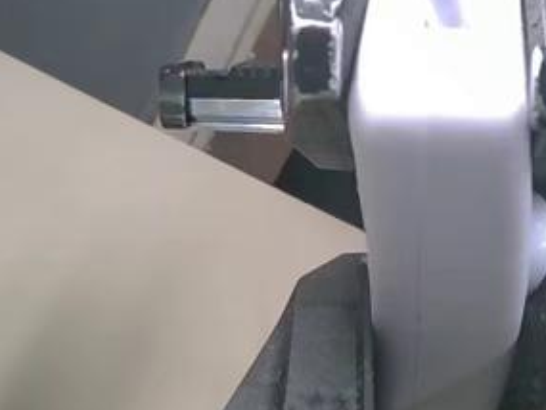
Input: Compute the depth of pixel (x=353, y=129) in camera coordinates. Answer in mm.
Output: approximately 67 mm
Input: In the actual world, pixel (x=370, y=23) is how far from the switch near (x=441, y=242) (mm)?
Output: approximately 22 mm
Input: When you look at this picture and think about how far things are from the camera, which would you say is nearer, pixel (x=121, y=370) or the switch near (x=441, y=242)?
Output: the switch near (x=441, y=242)
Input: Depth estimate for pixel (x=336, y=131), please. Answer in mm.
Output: approximately 74 mm
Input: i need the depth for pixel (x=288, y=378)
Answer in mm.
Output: approximately 68 mm
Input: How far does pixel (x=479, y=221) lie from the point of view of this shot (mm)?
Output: approximately 68 mm
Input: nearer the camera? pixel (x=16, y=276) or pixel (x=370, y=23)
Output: pixel (x=370, y=23)
